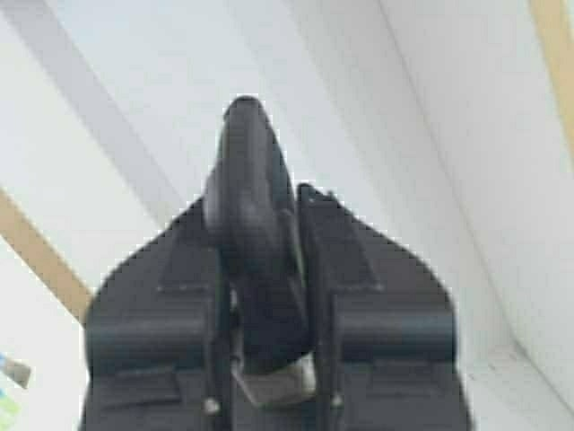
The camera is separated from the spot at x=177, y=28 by 58.2 centimetres.
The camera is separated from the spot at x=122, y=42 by 56.8 centimetres.
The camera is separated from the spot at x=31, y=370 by 77.5 centimetres.
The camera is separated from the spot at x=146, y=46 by 57.8 centimetres.
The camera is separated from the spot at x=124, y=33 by 56.5 centimetres.
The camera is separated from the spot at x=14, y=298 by 73.0 centimetres.
